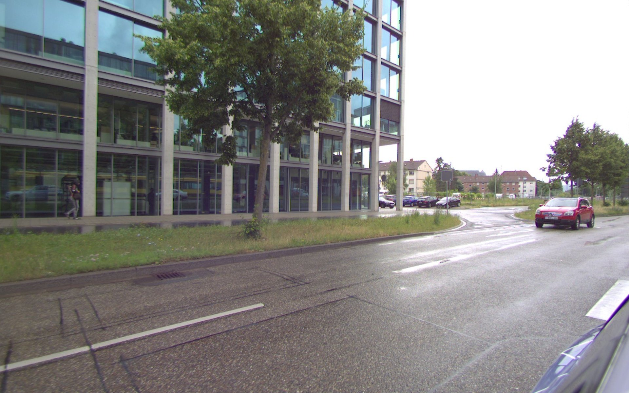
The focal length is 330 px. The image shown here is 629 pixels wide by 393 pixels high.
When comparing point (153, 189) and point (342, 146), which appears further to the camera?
point (342, 146)

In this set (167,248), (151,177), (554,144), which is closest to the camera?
(167,248)

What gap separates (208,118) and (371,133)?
21397 millimetres

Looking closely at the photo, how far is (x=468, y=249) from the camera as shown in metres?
9.26

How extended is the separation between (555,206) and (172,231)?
59.5ft

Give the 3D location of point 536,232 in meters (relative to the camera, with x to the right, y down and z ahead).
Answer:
(9.75, 1.64, 14.00)

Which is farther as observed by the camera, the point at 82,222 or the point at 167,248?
the point at 82,222

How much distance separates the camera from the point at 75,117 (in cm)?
1745

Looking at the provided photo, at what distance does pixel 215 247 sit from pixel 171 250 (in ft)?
3.29

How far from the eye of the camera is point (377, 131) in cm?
3091

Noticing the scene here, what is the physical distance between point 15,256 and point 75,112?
13.5 metres

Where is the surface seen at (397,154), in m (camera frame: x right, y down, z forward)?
(9.02, -3.82, 33.68)

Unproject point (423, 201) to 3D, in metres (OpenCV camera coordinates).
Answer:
(15.24, 1.16, 43.94)

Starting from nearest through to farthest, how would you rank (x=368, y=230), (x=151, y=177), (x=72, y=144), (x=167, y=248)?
1. (x=167, y=248)
2. (x=368, y=230)
3. (x=72, y=144)
4. (x=151, y=177)

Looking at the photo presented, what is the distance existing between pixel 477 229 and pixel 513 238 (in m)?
3.39

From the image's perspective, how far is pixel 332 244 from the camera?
9513mm

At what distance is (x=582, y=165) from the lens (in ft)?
113

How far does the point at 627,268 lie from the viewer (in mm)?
6964

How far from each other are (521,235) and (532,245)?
284 centimetres

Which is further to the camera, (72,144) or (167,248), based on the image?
(72,144)

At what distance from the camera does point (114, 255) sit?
7.02m

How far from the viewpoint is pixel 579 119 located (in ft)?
116

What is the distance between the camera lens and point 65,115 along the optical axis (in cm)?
1722
